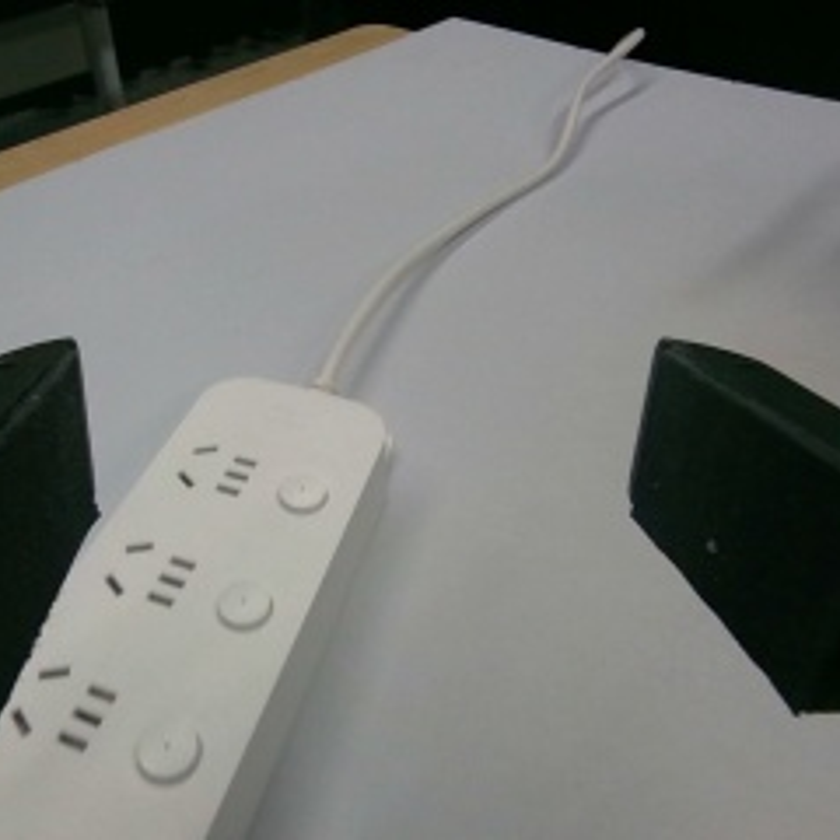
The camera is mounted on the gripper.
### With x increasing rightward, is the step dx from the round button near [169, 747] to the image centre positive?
yes

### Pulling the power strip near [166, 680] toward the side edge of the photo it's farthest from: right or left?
right

